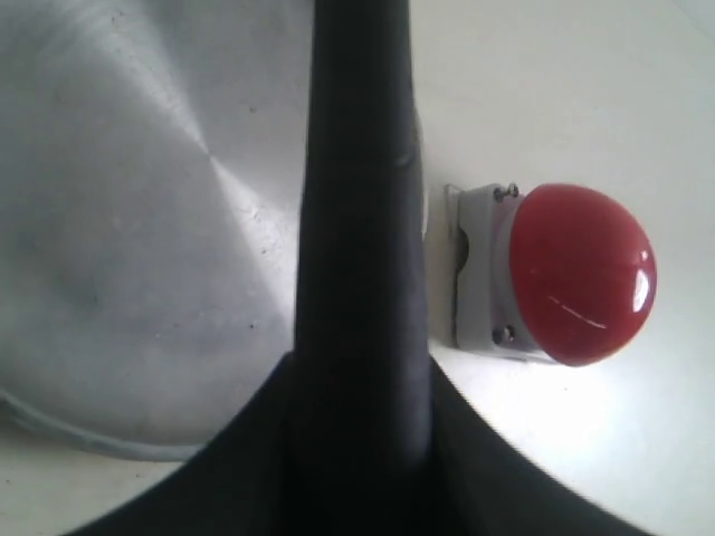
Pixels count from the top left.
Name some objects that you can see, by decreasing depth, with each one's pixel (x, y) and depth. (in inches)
1. red dome push button: [582, 268]; 9.8 in
2. round metal pan: [152, 160]; 7.4 in

